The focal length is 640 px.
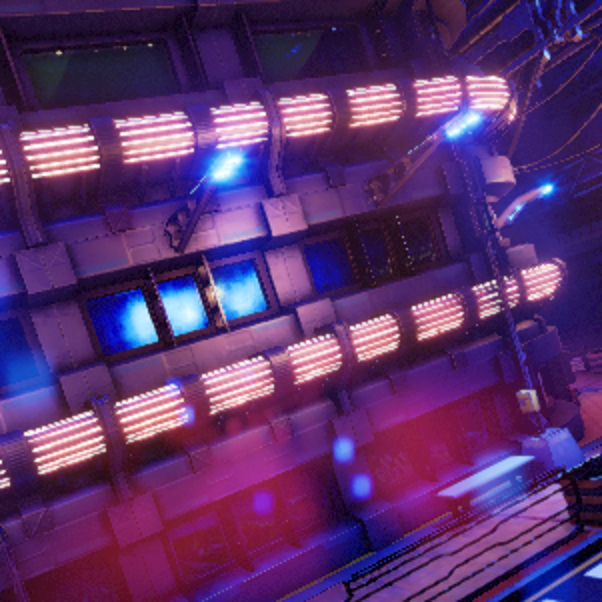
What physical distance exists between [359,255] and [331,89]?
3463 mm

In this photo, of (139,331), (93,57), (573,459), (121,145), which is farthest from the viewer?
(573,459)

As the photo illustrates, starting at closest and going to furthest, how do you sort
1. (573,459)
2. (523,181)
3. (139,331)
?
1. (139,331)
2. (573,459)
3. (523,181)

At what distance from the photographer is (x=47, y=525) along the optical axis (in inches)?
398

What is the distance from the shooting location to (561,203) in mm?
46209

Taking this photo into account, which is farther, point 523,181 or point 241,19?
point 523,181

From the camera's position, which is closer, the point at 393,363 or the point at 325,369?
the point at 325,369

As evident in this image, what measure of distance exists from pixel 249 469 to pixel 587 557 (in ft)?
20.2

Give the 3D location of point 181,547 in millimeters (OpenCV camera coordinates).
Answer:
(-2402, 4913, 11894)

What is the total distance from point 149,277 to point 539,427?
933 centimetres

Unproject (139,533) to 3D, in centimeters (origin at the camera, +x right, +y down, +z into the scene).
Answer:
(-294, 420, 1078)

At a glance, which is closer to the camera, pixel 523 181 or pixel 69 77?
pixel 69 77

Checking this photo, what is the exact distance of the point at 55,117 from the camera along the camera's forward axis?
12108mm

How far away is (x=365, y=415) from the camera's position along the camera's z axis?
44.9 ft

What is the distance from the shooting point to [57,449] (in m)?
9.85

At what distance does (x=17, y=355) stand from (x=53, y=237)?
7.28 ft

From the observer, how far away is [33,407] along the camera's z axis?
34.8ft

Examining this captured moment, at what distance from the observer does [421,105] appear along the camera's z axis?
15.5m

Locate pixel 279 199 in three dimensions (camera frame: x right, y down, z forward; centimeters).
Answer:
(-52, -194, 1388)

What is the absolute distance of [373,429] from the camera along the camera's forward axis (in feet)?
45.5

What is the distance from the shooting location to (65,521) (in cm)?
1035

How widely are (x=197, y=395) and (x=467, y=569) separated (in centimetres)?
568

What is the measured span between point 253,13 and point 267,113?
10.1 ft
